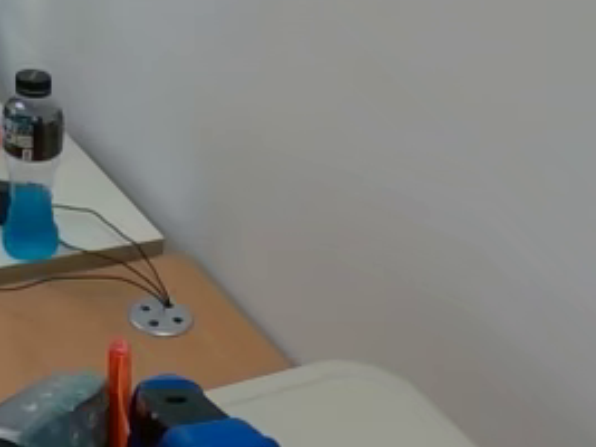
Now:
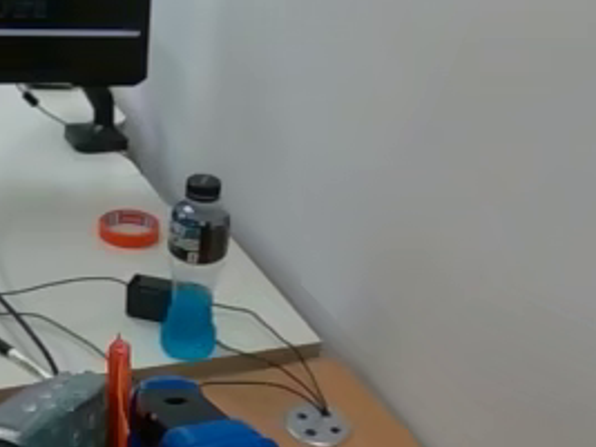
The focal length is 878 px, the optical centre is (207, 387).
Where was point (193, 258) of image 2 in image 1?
[27, 155]
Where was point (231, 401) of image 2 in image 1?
[75, 296]
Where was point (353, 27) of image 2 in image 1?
out of view
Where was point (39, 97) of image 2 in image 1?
out of view
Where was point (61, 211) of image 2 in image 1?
out of view
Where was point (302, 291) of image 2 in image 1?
[144, 190]
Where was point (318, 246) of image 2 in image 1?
[155, 144]
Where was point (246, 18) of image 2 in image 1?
out of view
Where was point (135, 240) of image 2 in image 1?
out of view
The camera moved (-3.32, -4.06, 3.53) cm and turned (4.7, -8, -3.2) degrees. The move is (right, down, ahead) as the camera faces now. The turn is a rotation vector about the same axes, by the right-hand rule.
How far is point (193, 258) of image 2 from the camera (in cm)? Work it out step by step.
Match in image 1: (27, 155)
Lens distortion: small
Corrected for the turn = (27, 155) rotated by (-4.7, 8, 3.2) degrees = (165, 228)
Parallax in y = 228 - 258 = -30 px
Pixels from centre = 228 - 387 = -159 px
Depth = (focal length × move down - pixels from centre × move ahead) / parallax = (878 × (-4.06) - (-159) × 3.53) / (-30) = (-3564.68 - (-561.27)) / (-30) = -3003.41 / (-30) = 100.1 cm
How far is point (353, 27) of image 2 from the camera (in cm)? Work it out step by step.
Match in image 1: out of view, so can't triangulate
Depth by eye ≈ 98.4 cm
